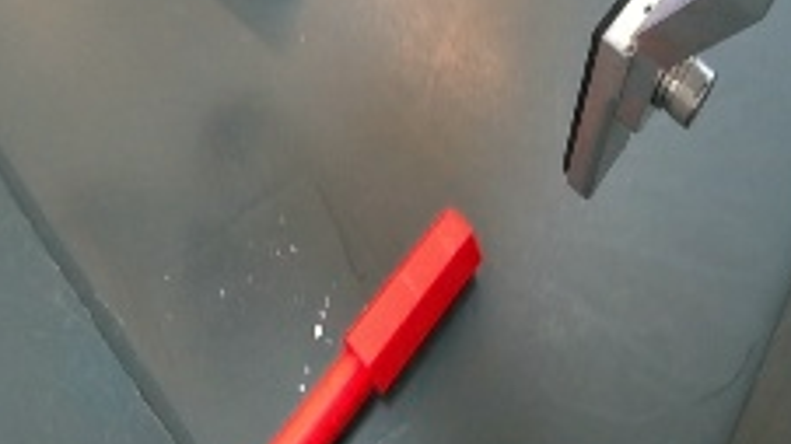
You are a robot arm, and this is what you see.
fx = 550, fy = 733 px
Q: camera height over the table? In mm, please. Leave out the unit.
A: 206
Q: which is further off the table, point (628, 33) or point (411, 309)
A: point (628, 33)
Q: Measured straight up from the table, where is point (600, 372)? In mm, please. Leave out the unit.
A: 0
